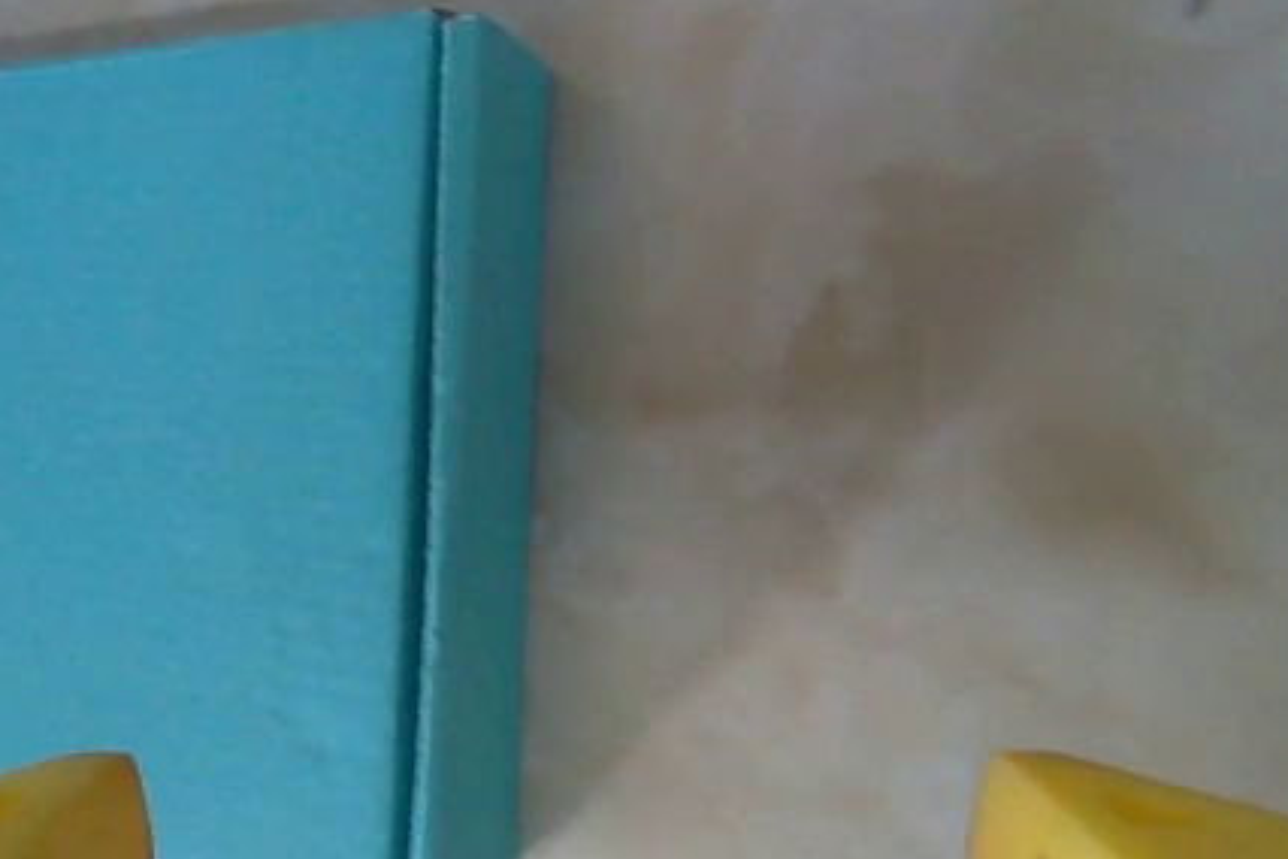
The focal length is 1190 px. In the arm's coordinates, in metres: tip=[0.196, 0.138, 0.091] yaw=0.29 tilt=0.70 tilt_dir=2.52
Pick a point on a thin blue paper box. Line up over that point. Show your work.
Thin blue paper box: at (86, 412)
Where the gripper would land: (826, 656)
Gap right in the image ≈ -0.115 m
Gap up in the image ≈ 0.035 m
Image right, in the arm's axes = (cos(yaw), sin(yaw)) = (cos(0.29), sin(0.29)) = (0.958, 0.286)
Image up, in the arm's axes = (-sin(yaw), cos(yaw)) = (-0.286, 0.958)
Move = gap right × image right + gap up × image up = -0.115 × (0.958, 0.286) + 0.035 × (-0.286, 0.958) = (-0.120, 0.001) m
Goal = tip + move = (0.196, 0.138) + (-0.120, 0.001) = (0.076, 0.139) m
Length of the move = √((-0.120)² + 0.001²) = 0.120 m
Lined up to begin with (within 0.02 m)? 0.120 ≥ 0.02, so no
